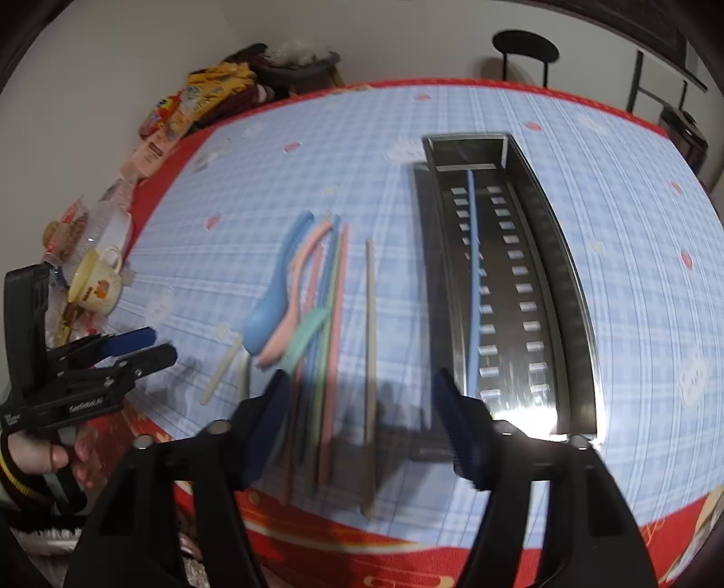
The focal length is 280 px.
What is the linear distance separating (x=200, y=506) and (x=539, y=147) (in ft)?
1.354

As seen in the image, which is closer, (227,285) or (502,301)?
(502,301)

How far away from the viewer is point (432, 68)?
0.844 meters

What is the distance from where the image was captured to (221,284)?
28.0cm

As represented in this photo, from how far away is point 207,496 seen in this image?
0.150 feet

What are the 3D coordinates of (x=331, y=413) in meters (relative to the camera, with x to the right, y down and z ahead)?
(-0.021, 0.083, 0.192)

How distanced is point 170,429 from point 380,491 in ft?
0.727

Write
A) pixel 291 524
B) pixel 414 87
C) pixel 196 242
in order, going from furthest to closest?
1. pixel 414 87
2. pixel 196 242
3. pixel 291 524

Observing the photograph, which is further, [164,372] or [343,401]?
[164,372]

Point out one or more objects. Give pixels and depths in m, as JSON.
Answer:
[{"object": "metal tray", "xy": [574, 290], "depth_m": 0.145}, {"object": "table", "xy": [235, 195], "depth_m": 0.351}]

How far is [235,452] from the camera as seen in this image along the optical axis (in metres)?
0.067

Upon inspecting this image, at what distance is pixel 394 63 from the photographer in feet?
2.813

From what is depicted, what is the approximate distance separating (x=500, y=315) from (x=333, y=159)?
0.272 m

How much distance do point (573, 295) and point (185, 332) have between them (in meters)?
0.361

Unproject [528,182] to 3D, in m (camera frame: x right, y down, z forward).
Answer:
(0.147, -0.103, 0.196)

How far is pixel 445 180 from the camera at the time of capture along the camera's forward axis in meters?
0.261

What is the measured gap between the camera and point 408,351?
19.9 cm

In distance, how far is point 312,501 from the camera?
0.165 meters
